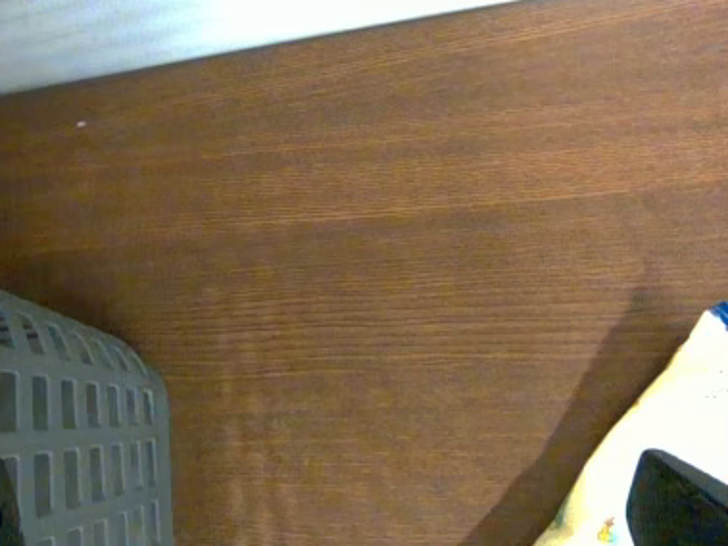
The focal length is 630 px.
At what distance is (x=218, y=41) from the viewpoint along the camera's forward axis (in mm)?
484

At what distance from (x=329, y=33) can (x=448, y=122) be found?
121mm

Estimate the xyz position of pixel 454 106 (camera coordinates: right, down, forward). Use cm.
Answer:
(6.3, -11.8, 44.7)

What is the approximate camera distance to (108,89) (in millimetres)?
511

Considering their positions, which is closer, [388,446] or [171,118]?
[388,446]

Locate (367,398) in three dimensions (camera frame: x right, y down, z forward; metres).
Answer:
(0.002, 0.084, 0.417)

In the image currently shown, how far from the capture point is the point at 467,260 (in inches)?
16.65

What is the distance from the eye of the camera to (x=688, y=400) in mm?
348

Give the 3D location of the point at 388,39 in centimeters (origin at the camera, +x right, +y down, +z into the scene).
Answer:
(1.8, -17.5, 46.8)

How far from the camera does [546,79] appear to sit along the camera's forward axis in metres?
0.437

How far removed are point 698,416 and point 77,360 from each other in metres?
0.341

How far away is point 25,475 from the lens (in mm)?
282

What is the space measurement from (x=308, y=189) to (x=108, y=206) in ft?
0.549

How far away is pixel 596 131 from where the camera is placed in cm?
42.3

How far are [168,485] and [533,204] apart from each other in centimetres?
31.5

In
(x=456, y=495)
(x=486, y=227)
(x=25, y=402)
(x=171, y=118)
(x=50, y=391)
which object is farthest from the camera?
(x=171, y=118)

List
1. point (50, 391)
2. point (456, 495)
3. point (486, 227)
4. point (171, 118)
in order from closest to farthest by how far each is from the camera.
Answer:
point (50, 391)
point (456, 495)
point (486, 227)
point (171, 118)

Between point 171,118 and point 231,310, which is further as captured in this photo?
point 171,118

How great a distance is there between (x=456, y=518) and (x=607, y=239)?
0.658ft

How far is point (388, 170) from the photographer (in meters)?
0.447

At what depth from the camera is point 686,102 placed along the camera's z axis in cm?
41.5

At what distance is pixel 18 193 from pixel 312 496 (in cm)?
35.0

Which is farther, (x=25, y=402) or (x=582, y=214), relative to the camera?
(x=582, y=214)
